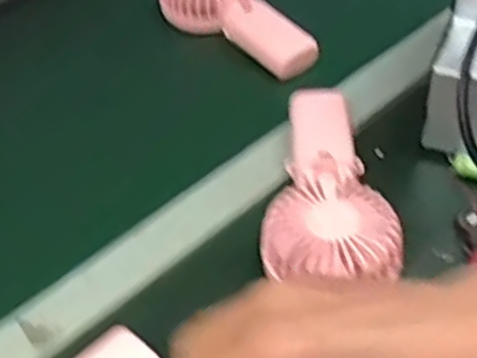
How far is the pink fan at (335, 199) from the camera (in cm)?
49.9
